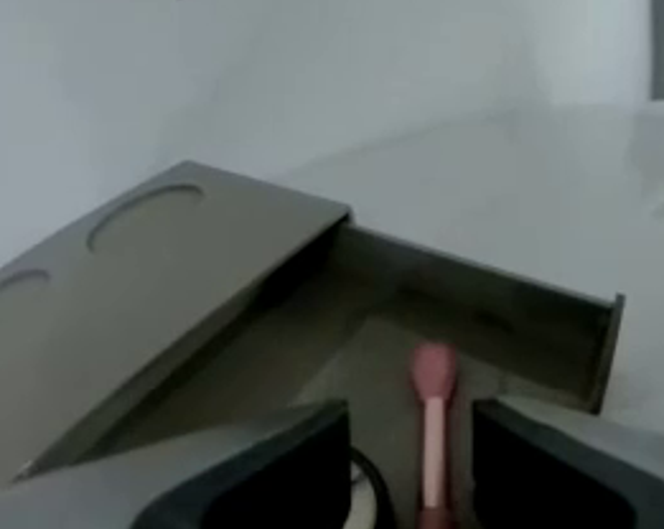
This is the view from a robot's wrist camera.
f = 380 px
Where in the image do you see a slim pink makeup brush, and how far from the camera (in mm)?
[433, 451], 126 millimeters

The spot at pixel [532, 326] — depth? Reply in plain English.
Along the camera's viewing axis, the spot at pixel [532, 326] is 147 millimeters out.

